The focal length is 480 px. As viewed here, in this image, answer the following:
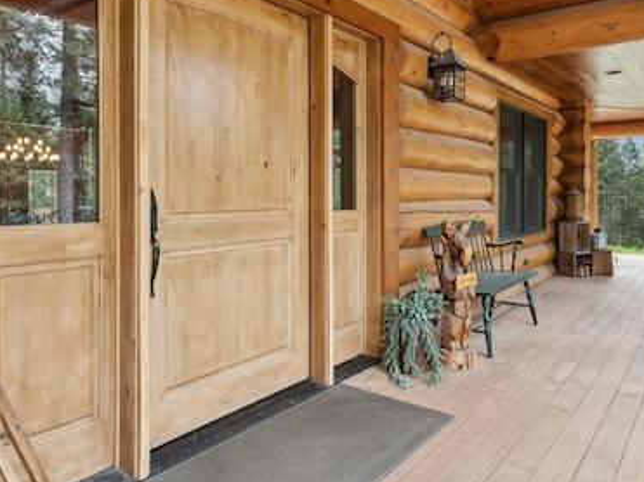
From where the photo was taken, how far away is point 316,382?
304 centimetres

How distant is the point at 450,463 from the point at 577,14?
11.9ft

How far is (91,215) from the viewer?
2057 millimetres

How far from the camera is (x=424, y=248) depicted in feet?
12.6

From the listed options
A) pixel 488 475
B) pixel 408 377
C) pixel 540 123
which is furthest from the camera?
pixel 540 123

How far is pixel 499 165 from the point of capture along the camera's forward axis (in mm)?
4989

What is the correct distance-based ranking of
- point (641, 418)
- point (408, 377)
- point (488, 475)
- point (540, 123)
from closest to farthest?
point (488, 475)
point (641, 418)
point (408, 377)
point (540, 123)

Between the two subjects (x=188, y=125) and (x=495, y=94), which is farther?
(x=495, y=94)

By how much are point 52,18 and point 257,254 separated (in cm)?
141

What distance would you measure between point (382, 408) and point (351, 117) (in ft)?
5.96

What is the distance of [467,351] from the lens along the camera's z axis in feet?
10.4

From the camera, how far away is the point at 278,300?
286 cm

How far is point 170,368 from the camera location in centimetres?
238

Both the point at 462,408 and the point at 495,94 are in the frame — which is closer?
the point at 462,408

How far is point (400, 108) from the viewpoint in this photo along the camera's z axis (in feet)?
11.0

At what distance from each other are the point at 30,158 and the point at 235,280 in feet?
3.57

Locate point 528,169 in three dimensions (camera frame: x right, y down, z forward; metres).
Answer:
(2.69, -0.93, 5.79)

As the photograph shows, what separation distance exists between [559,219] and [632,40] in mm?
3667

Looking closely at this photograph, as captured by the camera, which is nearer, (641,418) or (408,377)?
(641,418)

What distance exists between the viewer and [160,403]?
2351 mm

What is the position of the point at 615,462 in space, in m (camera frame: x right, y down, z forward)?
(1.29, 0.97, 2.04)

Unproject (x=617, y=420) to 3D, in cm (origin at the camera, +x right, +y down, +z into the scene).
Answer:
(154, 93, 239)

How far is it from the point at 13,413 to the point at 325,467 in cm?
121
